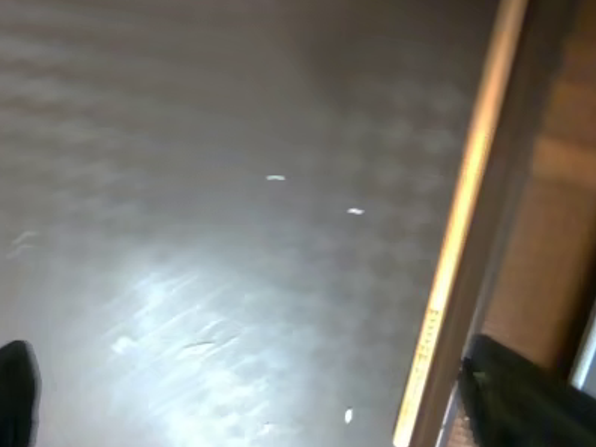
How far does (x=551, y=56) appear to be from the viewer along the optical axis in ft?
0.727

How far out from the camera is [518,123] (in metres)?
0.227

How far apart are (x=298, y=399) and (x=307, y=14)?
0.188m

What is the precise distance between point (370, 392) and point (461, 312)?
0.060 m

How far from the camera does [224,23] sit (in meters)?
0.220

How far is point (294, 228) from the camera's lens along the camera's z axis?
23.7cm

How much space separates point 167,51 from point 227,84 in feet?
0.108

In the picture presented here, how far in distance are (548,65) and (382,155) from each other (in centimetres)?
8.0

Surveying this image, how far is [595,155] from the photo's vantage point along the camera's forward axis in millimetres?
229

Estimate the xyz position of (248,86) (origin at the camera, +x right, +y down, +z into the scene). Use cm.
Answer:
(-2.4, -6.4, 22.5)

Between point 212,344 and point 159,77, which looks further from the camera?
point 212,344

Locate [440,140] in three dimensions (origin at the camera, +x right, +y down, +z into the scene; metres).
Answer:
(0.064, -0.038, 0.228)

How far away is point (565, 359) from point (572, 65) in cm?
13.5

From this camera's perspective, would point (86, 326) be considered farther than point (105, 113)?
Yes

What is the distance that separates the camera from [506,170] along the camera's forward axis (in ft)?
0.758

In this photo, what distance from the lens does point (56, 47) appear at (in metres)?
0.222

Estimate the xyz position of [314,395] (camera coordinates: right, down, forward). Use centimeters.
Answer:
(0.7, 8.7, 25.3)

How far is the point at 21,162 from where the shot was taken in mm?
233

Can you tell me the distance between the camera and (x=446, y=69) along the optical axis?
0.223 meters

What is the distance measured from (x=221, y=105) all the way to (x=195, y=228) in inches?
2.41
